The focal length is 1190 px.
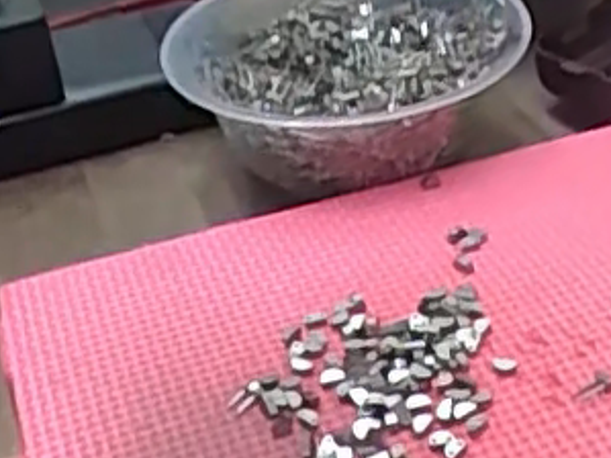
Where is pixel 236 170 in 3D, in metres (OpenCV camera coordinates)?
(-0.025, -0.021, 0.434)

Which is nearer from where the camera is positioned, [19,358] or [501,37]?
[19,358]

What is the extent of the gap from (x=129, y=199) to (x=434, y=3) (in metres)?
0.14

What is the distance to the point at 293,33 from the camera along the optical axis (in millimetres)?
447

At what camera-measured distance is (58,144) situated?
1.482 feet

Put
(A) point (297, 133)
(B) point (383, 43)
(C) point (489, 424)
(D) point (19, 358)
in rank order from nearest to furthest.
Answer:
1. (C) point (489, 424)
2. (D) point (19, 358)
3. (A) point (297, 133)
4. (B) point (383, 43)

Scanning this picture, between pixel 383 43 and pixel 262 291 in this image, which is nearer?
pixel 262 291

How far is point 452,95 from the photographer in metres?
0.38

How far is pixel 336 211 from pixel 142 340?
8.3cm

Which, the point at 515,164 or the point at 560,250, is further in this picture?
the point at 515,164

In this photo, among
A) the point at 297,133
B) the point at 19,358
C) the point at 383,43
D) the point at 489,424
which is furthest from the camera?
the point at 383,43

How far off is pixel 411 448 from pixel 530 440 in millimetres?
30

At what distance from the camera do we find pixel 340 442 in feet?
0.96

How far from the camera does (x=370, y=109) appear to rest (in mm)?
377

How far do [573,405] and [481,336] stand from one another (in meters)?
0.03

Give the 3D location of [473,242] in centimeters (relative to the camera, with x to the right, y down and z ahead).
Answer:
(5.0, 0.4, 35.6)

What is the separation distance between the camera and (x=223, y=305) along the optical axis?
348mm

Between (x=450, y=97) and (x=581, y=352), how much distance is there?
3.88 inches

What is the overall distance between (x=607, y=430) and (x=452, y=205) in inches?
4.16

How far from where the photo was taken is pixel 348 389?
306 mm

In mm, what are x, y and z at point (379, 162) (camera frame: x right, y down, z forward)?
(24, -22, 388)

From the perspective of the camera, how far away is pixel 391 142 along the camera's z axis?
1.252 ft

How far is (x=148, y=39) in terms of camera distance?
0.49 metres
